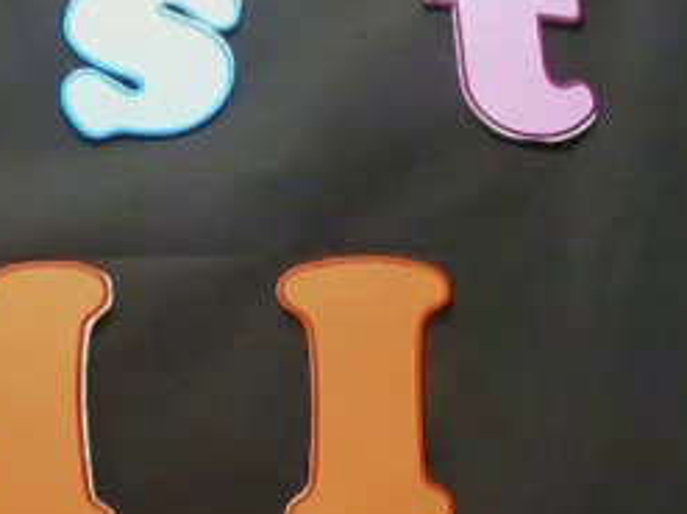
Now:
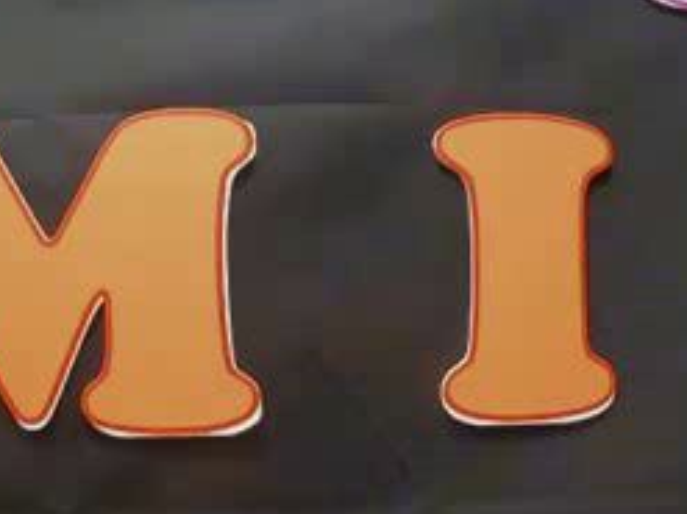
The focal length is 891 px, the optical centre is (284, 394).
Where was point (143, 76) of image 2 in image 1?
[17, 227]
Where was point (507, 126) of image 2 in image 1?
[348, 270]
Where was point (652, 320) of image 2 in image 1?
[490, 447]
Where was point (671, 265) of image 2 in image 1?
[504, 393]
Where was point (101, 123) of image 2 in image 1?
out of view
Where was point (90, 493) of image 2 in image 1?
out of view
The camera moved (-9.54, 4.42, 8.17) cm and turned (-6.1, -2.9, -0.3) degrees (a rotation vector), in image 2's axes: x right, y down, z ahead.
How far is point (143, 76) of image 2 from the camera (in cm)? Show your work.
Same point in image 1: (17, 227)
Lens distortion: too large to triangulate
Depth ≈ 75.0 cm
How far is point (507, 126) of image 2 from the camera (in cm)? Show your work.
Same point in image 1: (348, 270)
Lens distortion: too large to triangulate
Depth ≈ 74.7 cm
